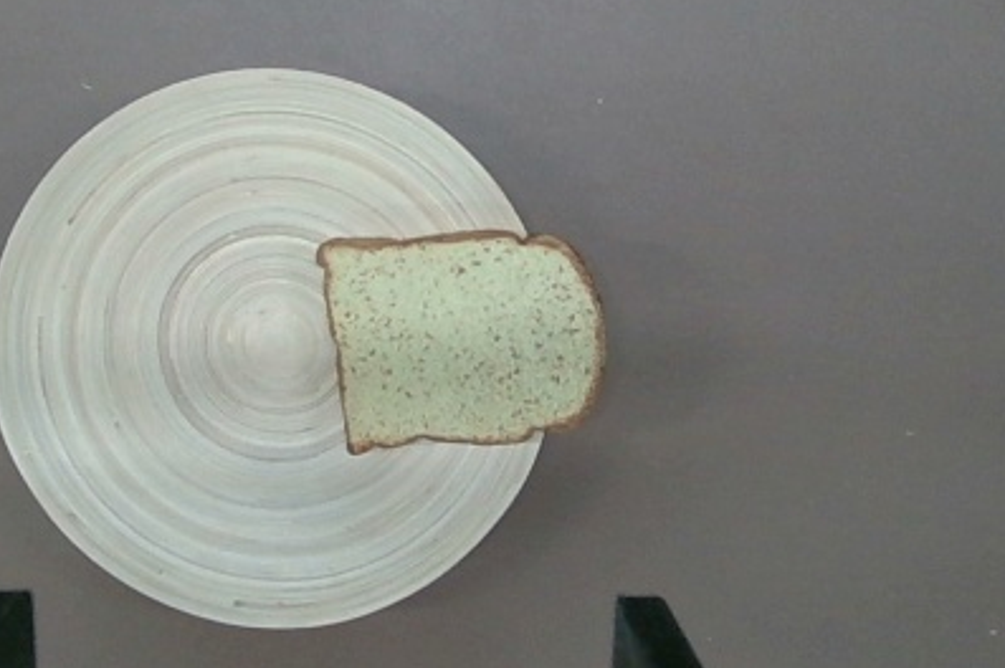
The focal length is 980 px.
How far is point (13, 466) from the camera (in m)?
0.563
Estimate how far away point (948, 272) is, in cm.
53.7
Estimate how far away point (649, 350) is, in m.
0.549
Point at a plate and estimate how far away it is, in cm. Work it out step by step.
Pixel: (241, 345)
Endpoints: (233, 71), (284, 628)
Span in the image = sqrt((284 - 233)^2 + (628 - 71)^2) = 559 px
Real span: about 30.1 cm
Distance from the camera = focal length * real span / span in the image = 980 * 30.1 / 559 = 52.8 cm
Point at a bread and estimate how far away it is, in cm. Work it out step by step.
Pixel: (464, 340)
Endpoints: (338, 347), (603, 329)
Span in the image = sqrt((603 - 338)^2 + (347 - 329)^2) = 266 px
Real span: about 14.0 cm
Distance from the camera = focal length * real span / span in the image = 980 * 14.0 / 266 = 51.6 cm
